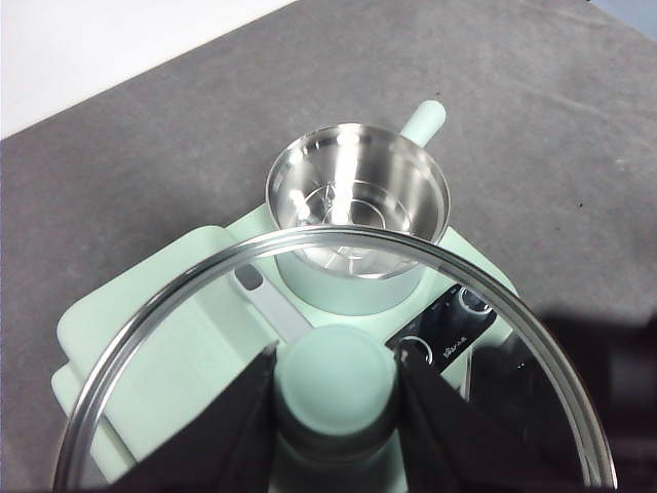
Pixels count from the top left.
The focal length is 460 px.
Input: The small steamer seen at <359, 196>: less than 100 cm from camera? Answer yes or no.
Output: Yes
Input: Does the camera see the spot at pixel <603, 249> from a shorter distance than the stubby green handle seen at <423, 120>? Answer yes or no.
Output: No
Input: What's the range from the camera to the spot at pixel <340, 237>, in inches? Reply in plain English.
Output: The z-distance from the camera to the spot at pixel <340, 237> is 7.0 in.
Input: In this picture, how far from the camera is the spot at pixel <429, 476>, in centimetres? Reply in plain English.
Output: From the lens, the spot at pixel <429, 476> is about 8.9 cm away.
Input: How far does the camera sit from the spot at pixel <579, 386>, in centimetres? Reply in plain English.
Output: The estimated depth of the spot at pixel <579, 386> from the camera is 14.2 cm.
